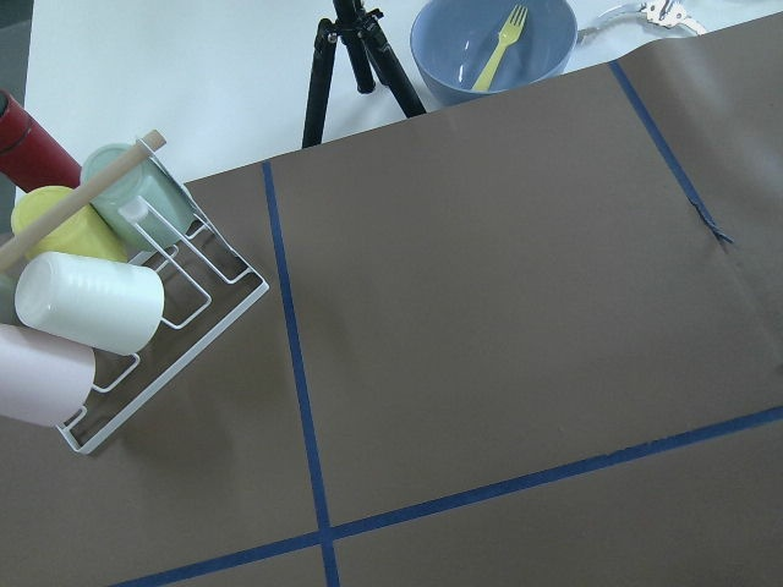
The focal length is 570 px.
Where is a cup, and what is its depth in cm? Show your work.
Pixel: (96, 302)
Edge pixels: (81, 342), (97, 259)
Size in the image = sqrt((97 - 81)^2 + (342 - 259)^2) = 85 px
True size ≈ 6.4 cm
Depth = focal length * true size / size in the image = 570 * 6.4 / 85 = 42.9 cm
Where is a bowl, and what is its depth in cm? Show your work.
Pixel: (453, 31)
Edge pixels: (412, 52), (570, 52)
Size in the image = 570 - 412 = 158 px
True size ≈ 18.7 cm
Depth = focal length * true size / size in the image = 570 * 18.7 / 158 = 67.5 cm
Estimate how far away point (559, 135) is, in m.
0.592
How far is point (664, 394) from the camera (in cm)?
46.9
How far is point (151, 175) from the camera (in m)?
0.452
